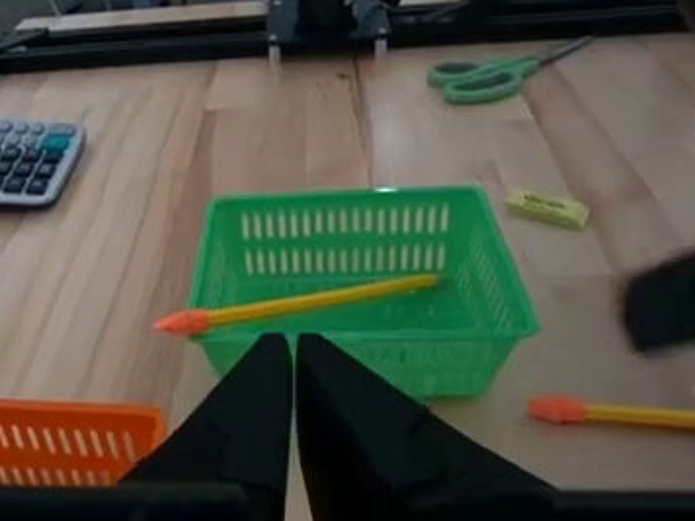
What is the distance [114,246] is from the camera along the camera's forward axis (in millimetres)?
411

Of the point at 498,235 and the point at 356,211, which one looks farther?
the point at 356,211

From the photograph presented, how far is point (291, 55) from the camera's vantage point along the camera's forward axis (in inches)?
25.59

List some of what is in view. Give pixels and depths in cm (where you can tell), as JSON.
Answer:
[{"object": "pencil", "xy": [297, 307], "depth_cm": 31.6}, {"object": "green bin", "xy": [366, 283]}]

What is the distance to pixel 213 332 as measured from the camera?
0.917 ft

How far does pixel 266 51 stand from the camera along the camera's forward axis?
0.655m

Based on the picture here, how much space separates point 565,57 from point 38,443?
57.4 centimetres

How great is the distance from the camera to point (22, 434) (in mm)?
247

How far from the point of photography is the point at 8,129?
1.635ft

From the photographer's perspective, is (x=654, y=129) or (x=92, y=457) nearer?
(x=92, y=457)

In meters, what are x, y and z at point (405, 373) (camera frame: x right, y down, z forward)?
(0.025, 0.052, 0.300)

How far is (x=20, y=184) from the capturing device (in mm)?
446

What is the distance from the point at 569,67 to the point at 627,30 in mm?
104

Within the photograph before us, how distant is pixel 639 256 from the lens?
0.407 meters

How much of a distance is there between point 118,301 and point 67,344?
0.042 metres

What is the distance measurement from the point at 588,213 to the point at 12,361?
36.6cm

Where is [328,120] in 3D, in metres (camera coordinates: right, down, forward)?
(-0.017, -0.120, 0.546)

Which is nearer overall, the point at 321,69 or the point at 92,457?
the point at 92,457
